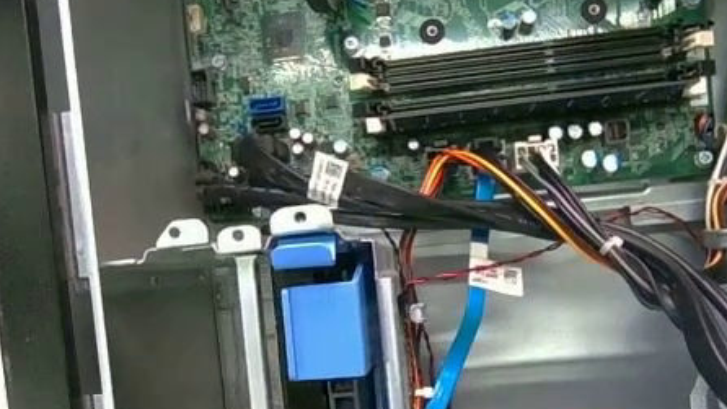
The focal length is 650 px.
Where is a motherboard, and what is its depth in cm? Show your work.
Location: (377, 33)
Opposite edges: (189, 43), (709, 43)
Span in the image = 709 - 189 = 520 px
Physical span ≈ 24.0 cm
Distance = focal length · physical span / span in the image = 650 · 24.0 / 520 = 30.0 cm
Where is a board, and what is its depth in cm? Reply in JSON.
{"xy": [264, 44], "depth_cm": 31.6}
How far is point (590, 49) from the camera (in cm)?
29.5
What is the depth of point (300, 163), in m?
0.315
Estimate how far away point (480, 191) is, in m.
0.273
